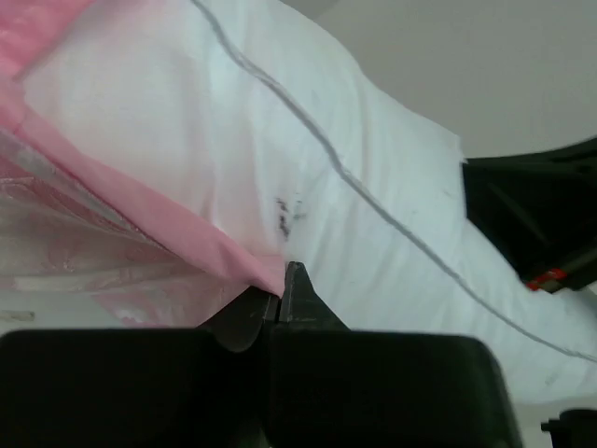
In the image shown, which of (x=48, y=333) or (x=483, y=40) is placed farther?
(x=483, y=40)

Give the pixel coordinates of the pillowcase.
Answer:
[187, 233]

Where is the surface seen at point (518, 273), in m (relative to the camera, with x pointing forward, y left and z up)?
(0.221, -0.134, -0.028)

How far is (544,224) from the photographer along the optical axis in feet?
0.695

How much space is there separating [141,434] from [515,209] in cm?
23.4

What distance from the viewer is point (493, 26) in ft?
1.929

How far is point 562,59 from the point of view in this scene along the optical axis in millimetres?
556

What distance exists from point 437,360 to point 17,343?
0.038 meters

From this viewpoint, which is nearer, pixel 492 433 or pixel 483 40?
pixel 492 433

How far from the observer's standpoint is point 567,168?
0.193 m

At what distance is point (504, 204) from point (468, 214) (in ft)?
0.069

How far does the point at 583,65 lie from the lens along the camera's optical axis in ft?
1.793

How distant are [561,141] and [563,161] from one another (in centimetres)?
46.6

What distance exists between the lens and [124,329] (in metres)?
0.034

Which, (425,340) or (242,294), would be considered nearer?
(425,340)

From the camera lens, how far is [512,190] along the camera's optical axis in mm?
212

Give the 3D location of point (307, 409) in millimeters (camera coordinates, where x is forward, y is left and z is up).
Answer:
(29, -1, -15)

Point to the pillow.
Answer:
(392,186)

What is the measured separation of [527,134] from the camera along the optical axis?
1.929 ft
